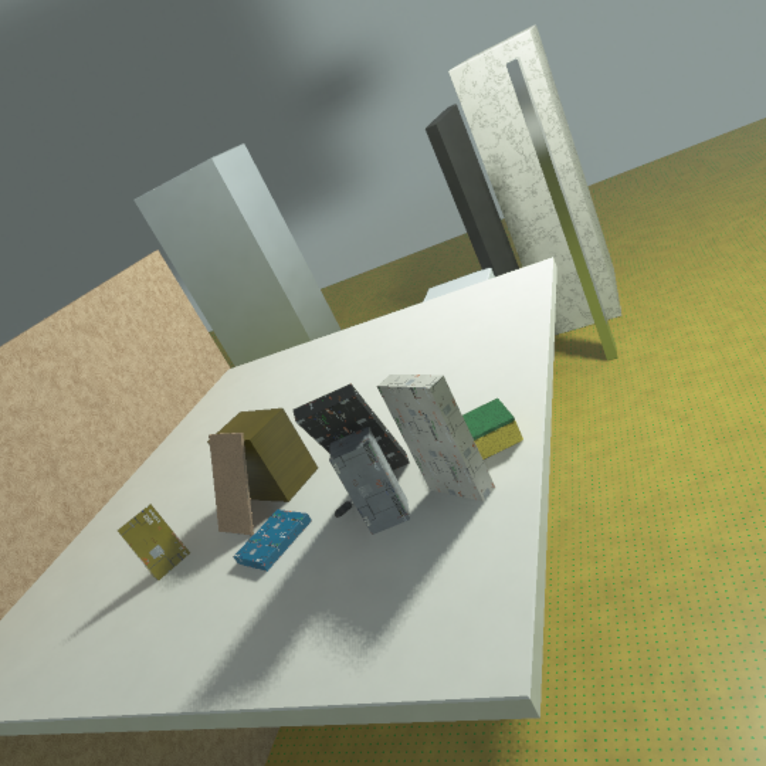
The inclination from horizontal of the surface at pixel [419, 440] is 90 degrees.
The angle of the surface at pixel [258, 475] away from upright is 0 degrees.
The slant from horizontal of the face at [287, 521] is 1 degree.
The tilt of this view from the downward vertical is 68 degrees.
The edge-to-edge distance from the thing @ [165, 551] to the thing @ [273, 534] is 133 mm.
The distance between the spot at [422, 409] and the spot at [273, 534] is 321 mm.
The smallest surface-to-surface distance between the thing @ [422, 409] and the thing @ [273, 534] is 191 mm.
